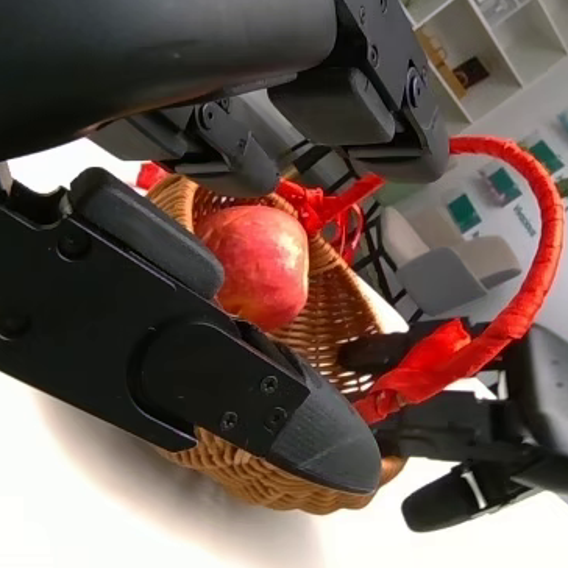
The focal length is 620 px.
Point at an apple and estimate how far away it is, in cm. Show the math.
Position in the image: (258, 244)
Opposite edges: (242, 207), (281, 327)
Apparent size = sqrt((281 - 242)**2 + (327 - 207)**2) = 126 px
Actual size ~ 6.4 cm
Depth = focal length * actual size / apparent size = 620 * 6.4 / 126 = 31.5 cm
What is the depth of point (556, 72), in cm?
388.0
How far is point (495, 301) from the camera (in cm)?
320.9
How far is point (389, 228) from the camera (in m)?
2.912
